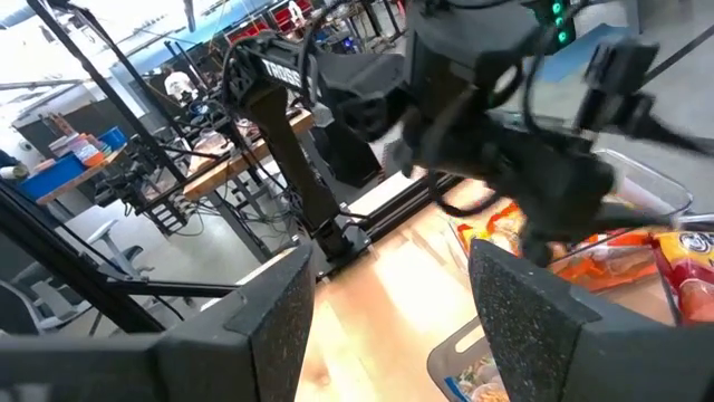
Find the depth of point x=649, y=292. 42.3cm
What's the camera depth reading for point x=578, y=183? 23.9cm
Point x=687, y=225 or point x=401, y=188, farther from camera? point x=401, y=188
